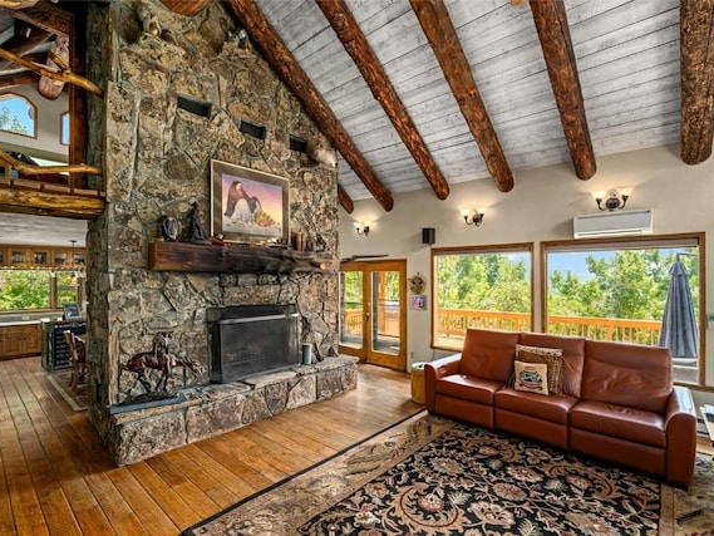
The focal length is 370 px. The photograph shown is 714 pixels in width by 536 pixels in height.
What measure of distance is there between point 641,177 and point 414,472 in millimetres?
4425

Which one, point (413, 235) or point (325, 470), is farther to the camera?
point (413, 235)

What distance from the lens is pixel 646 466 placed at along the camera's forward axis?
315cm

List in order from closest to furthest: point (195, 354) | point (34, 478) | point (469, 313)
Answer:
point (34, 478) → point (195, 354) → point (469, 313)

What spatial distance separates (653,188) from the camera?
4582mm

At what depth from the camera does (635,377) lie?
3723 mm

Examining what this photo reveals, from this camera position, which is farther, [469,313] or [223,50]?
[469,313]

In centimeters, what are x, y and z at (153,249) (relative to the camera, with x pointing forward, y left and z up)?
(358, 204, 19)

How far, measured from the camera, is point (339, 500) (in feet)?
8.95

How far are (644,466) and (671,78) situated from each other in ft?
12.3

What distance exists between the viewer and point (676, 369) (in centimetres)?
485

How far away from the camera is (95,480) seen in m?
2.90

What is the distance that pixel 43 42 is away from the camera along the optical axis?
453 centimetres

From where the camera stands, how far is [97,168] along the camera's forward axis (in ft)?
11.4

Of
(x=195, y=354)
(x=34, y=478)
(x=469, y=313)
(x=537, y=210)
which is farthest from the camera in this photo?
(x=469, y=313)

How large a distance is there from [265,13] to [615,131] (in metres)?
4.50

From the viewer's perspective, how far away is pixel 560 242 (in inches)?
205

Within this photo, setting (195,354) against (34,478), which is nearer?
(34,478)

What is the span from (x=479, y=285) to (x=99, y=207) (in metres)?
5.40

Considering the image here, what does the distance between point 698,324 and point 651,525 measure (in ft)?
9.35

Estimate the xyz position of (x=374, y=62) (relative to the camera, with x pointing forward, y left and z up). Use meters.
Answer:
(4.31, -0.20, 2.42)

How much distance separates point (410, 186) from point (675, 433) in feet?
15.8

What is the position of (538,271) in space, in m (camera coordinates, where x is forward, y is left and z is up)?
(5.40, -2.63, -0.05)
